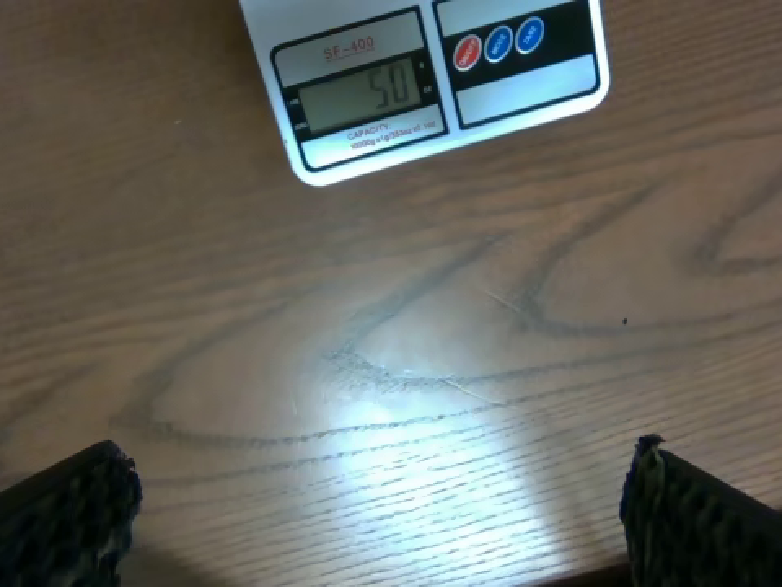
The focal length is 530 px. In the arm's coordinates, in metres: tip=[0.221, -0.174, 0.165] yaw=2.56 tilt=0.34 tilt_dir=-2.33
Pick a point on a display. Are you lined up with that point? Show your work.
Display: pixel (354, 98)
Going straight down, the gripper lands at: (362, 317)
Error right in the image ≈ -0.004 m
Error up in the image ≈ 0.103 m
Image right, in the arm's axes = (cos(yaw), sin(yaw)) = (cos(2.56), sin(2.56)) = (-0.836, 0.549)
Image up, in the arm's axes = (-sin(yaw), cos(yaw)) = (-0.549, -0.836)
Move = error right × image right + error up × image up = -0.004 × (-0.836, 0.549) + 0.103 × (-0.549, -0.836) = (-0.053, -0.088) m
Target = tip + move = (0.221, -0.174) + (-0.053, -0.088) = (0.168, -0.262) m
Length of the move = √((-0.053)² + (-0.088)²) = 0.103 m
Lined up (within 0.02 m)? 0.103 ≥ 0.02, so no
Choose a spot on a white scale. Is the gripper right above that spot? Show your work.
White scale: pixel (408, 79)
Going straight down, the gripper lands at: (362, 317)
Error right in the image ≈ 0.020 m
Error up in the image ≈ 0.111 m
Image right, in the arm's axes = (cos(yaw), sin(yaw)) = (cos(2.56), sin(2.56)) = (-0.836, 0.549)
Image up, in the arm's axes = (-sin(yaw), cos(yaw)) = (-0.549, -0.836)
Move = error right × image right + error up × image up = 0.020 × (-0.836, 0.549) + 0.111 × (-0.549, -0.836) = (-0.078, -0.082) m
Target = tip + move = (0.221, -0.174) + (-0.078, -0.082) = (0.143, -0.256) m
Length of the move = √((-0.078)² + (-0.082)²) = 0.113 m
Lined up (within 0.02 m)? 0.113 ≥ 0.02, so no
